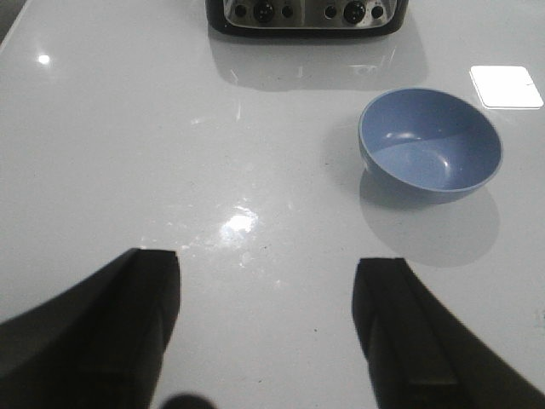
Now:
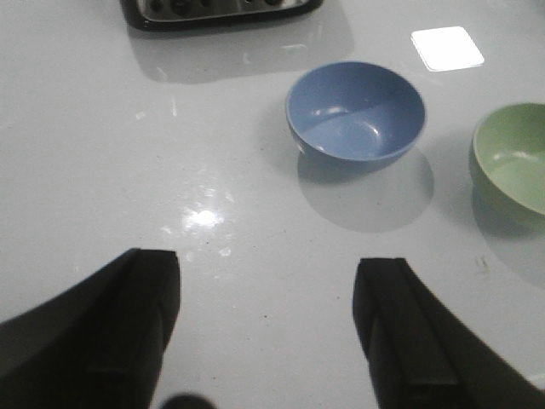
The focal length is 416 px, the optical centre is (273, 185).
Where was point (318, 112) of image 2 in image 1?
[389, 135]
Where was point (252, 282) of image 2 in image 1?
[304, 295]
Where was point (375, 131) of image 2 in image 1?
[445, 163]
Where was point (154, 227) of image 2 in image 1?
[214, 224]
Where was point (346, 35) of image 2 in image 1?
[422, 62]
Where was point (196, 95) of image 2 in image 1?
[267, 102]
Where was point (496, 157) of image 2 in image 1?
out of view
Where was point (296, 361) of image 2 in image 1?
[341, 383]
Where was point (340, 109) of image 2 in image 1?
[411, 135]
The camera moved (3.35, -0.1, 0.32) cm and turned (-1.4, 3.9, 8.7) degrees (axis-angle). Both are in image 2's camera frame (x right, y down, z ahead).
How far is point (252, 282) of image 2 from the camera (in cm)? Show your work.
In image 1: (304, 295)
Lens distortion: small
With the camera's turn undone = (304, 295) rotated by (1.4, -3.9, -8.7) degrees = (291, 280)
Shift in x = 291 - 252 = 39 px
Pixels from centre = 291 - 273 = 18 px
Depth = (focal length × move right - pixels from centre × move ahead) / shift = (416 × 3.35 - 18 × 0.32) / 39 = (1393.6 - 5.76) / 39 = 1387.84 / 39 = 35.6 cm
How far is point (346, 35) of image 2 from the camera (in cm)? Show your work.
In image 1: (422, 62)
Lens distortion: small
With the camera's turn undone = (422, 62) rotated by (1.4, -3.9, -8.7) degrees = (371, 35)
Shift in x = 371 - 346 = 25 px
Pixels from centre = 371 - 273 = 98 px
Depth = (focal length × move right - pixels from centre × move ahead) / shift = (416 × 3.35 - 98 × 0.32) / 25 = (1393.6 - 31.36) / 25 = 1362.24 / 25 = 54.5 cm
